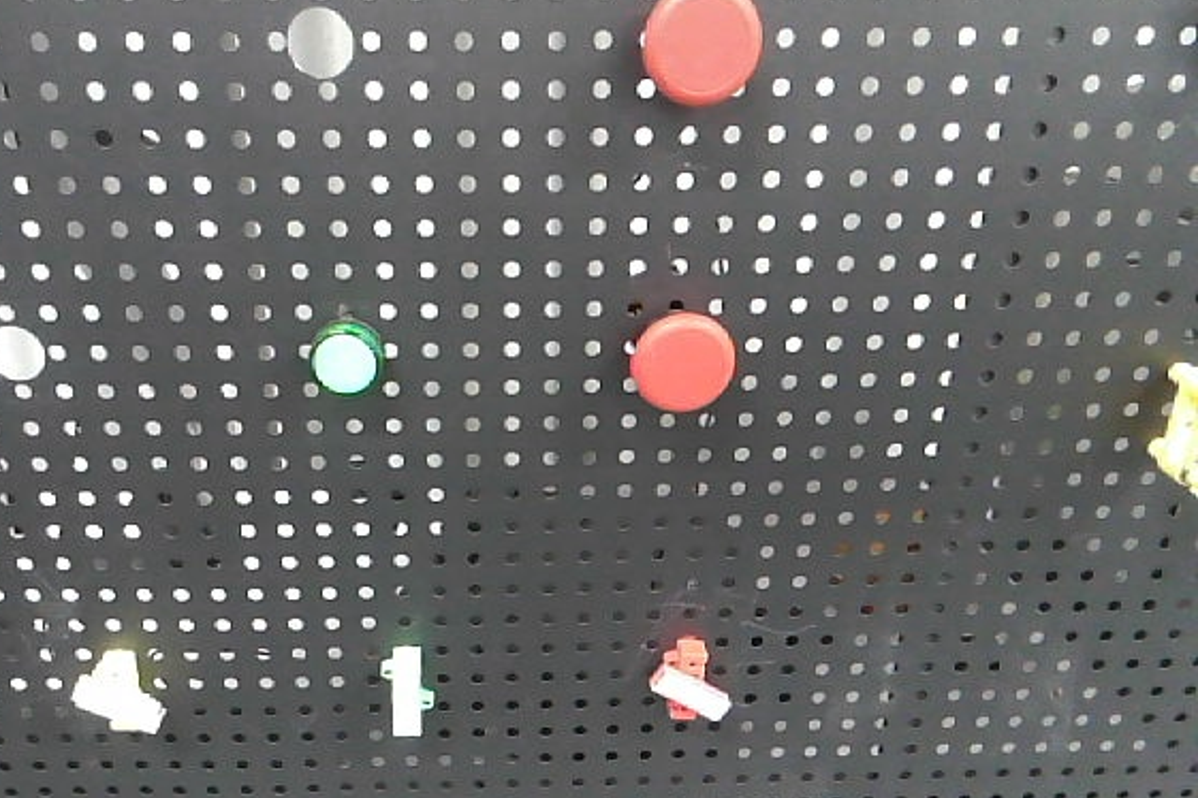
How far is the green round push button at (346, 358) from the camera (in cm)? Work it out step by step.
Edge pixels: (319, 332), (372, 385)
Real size: about 2.8 cm
Size in pixels = sqrt((372 - 319)^2 + (385 - 332)^2) = 75 px
Focal length: about 1050 px
Depth = focal length * real size / size in pixels = 1050 * 2.8 / 75 = 39.2 cm
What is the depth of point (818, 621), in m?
0.472
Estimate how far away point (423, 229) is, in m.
0.387
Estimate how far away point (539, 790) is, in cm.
50.9
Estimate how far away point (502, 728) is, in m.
0.492
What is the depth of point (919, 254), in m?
0.401
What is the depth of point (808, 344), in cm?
41.1
